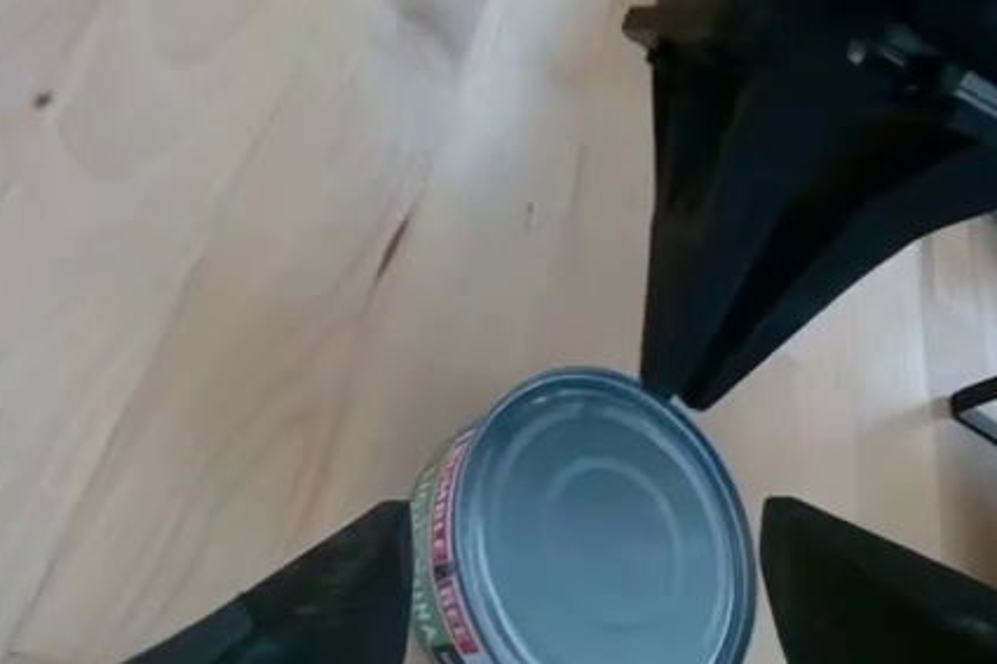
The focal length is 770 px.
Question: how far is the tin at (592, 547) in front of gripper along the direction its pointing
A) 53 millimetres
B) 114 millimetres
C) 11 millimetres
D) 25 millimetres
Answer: A)

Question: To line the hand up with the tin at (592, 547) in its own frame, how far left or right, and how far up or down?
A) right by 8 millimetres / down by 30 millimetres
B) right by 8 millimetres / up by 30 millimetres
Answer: A)

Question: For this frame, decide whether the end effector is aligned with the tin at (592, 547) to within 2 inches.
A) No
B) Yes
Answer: B)

